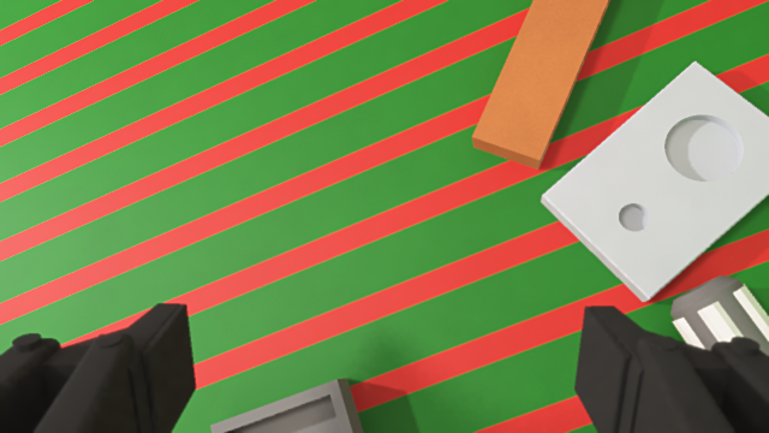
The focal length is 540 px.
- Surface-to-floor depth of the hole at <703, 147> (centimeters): 0.4
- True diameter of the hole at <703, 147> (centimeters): 2.3
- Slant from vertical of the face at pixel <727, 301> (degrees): 83
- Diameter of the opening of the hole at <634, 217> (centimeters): 0.9
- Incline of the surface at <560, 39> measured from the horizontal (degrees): 0
